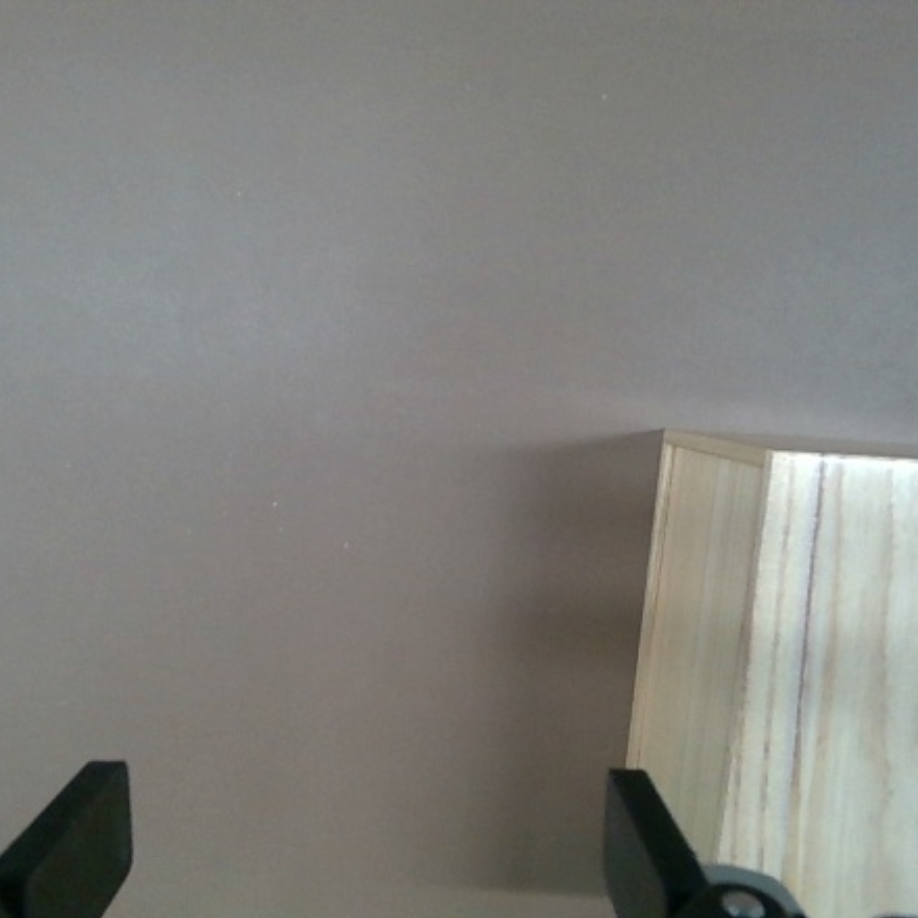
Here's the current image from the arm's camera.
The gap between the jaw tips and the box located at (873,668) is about 394 millimetres.
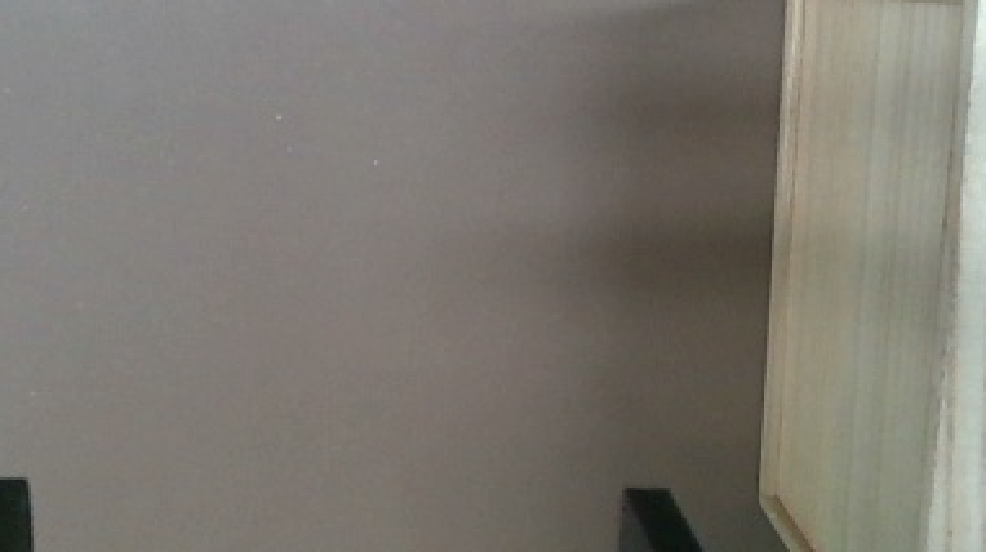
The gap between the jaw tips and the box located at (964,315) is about 352 millimetres.
